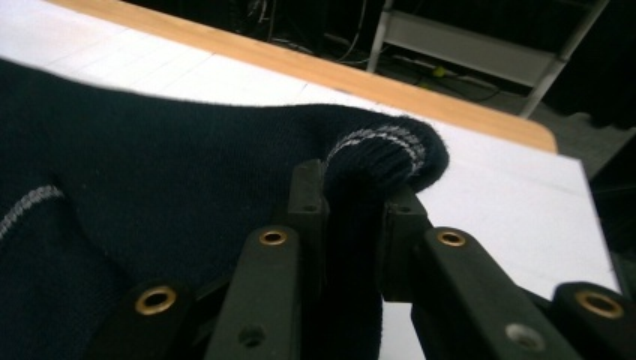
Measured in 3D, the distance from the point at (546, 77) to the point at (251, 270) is 1701 mm.
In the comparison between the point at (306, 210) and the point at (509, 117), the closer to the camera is the point at (306, 210).
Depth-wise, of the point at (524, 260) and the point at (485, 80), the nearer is the point at (524, 260).
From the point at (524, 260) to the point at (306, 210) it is 211 mm.
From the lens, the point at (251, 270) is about 63 mm away.
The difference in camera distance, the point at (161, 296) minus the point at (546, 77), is -1313 mm.
